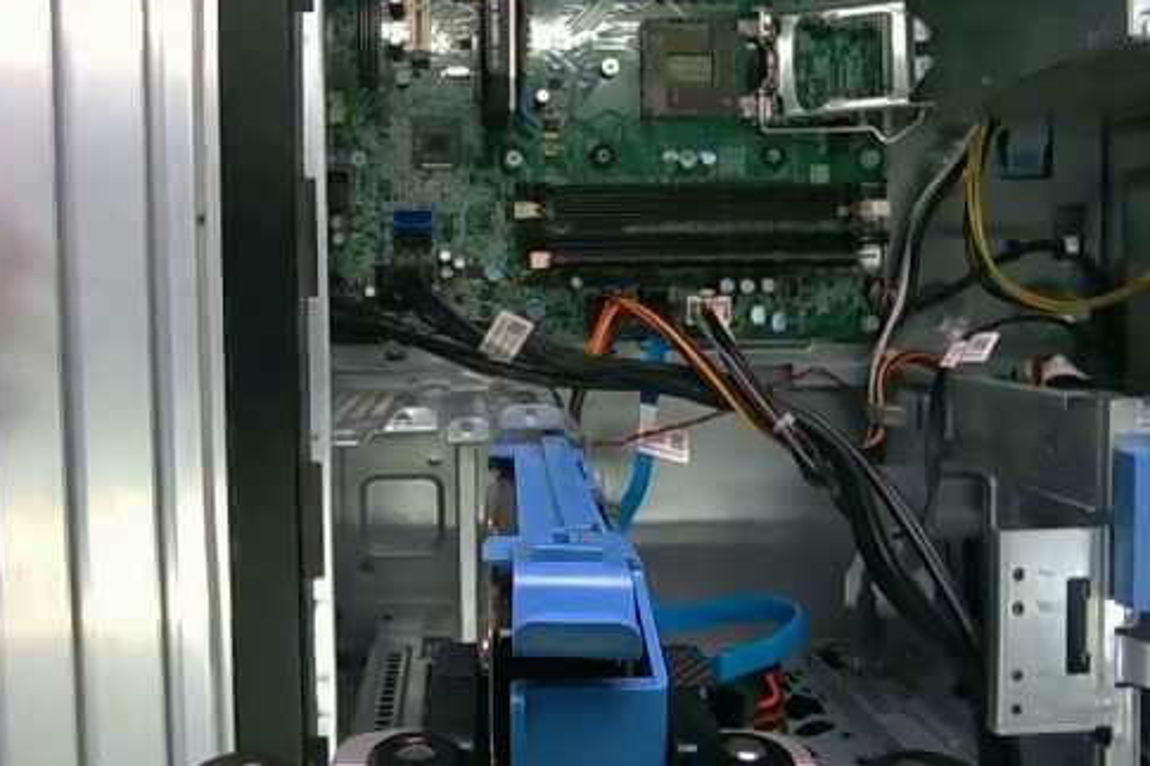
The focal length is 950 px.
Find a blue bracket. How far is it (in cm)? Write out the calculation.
Position in the image: (589, 724)
Edges: (524, 663), (661, 651)
Size in the image = √((661 − 524)² + (663 − 651)²) = 138 px
Real size ≈ 1.9 cm
Depth = focal length × real size / size in the image = 950 × 1.9 / 138 = 13.1 cm
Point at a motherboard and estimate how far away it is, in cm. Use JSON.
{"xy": [610, 77], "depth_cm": 40.6}
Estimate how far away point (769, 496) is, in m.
0.436
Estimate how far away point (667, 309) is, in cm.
39.8
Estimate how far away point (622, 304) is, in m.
0.379
